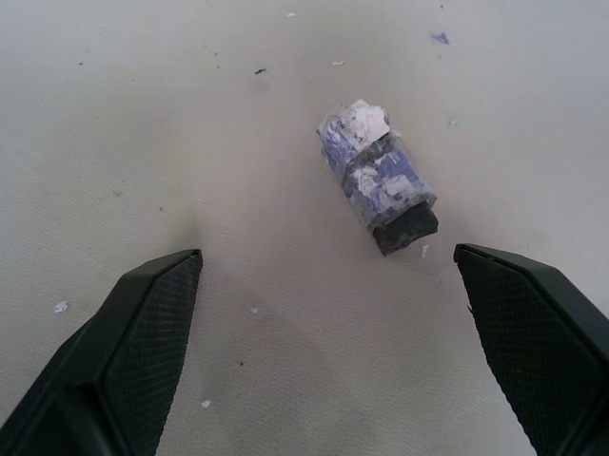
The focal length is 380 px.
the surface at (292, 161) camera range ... 5 in.
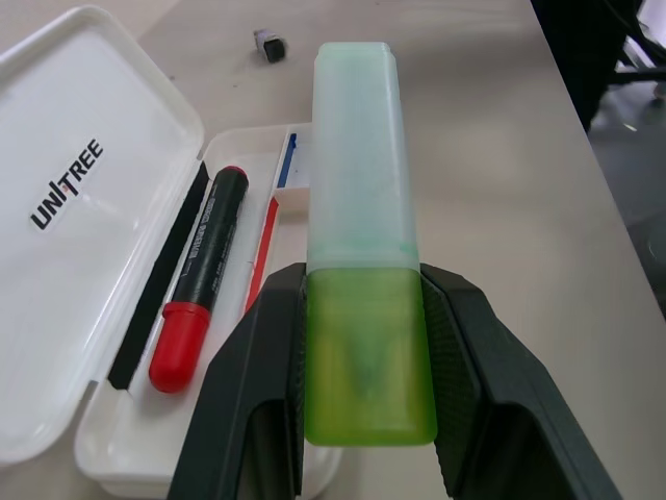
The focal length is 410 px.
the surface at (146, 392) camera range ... 6 in.
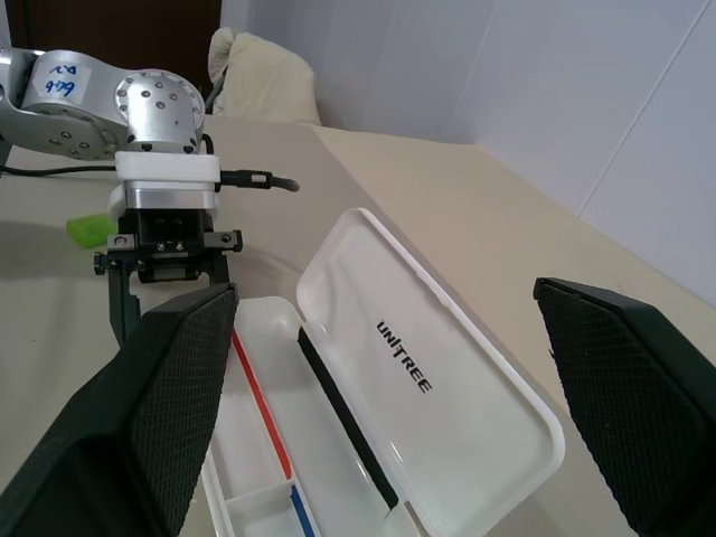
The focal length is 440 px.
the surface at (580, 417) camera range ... 3 in.
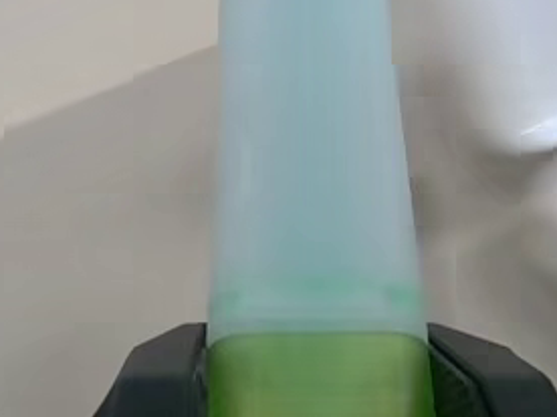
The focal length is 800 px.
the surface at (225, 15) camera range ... 5 in.
